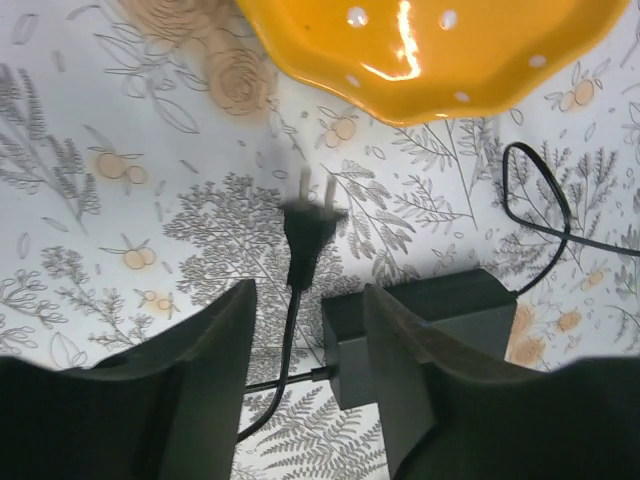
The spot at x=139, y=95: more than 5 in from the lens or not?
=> Yes.
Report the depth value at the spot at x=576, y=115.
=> 8.2 in.
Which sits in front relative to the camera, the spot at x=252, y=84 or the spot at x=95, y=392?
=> The spot at x=95, y=392.
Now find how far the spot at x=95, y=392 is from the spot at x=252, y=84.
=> 5.9 in.
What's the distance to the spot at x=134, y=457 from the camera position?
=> 2.2 in.
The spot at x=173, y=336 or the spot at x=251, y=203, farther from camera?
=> The spot at x=251, y=203.
